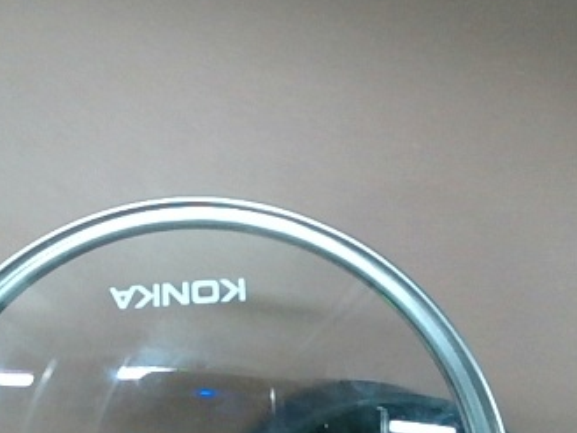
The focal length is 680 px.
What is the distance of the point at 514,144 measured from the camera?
16.32 inches

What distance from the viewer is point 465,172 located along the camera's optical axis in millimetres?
409

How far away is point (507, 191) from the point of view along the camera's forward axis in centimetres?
41.2

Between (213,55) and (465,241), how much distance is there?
0.597 ft

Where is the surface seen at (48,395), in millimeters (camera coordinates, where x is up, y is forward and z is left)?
(-57, 206, 76)

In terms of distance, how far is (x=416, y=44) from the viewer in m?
0.411

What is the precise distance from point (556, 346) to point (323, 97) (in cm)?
20.0

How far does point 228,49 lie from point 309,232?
0.761 ft

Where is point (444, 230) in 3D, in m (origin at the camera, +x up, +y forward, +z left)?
(-0.009, 0.405, -0.090)

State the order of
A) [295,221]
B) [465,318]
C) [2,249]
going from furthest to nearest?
[465,318] > [2,249] > [295,221]

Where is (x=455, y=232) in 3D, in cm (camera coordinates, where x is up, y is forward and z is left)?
(-1.0, 40.5, -9.6)

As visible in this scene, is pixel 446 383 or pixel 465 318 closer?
pixel 446 383

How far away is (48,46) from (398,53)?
0.202m

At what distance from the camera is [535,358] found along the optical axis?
40.6cm

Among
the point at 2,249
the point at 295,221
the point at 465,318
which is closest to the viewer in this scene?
the point at 295,221

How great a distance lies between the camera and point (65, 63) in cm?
38.2

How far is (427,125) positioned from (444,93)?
2.2 centimetres

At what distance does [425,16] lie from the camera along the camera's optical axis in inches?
16.28

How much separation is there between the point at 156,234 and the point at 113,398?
6.1 cm

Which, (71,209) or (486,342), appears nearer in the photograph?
(71,209)

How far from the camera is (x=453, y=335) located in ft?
0.633

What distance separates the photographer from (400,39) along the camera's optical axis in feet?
1.346
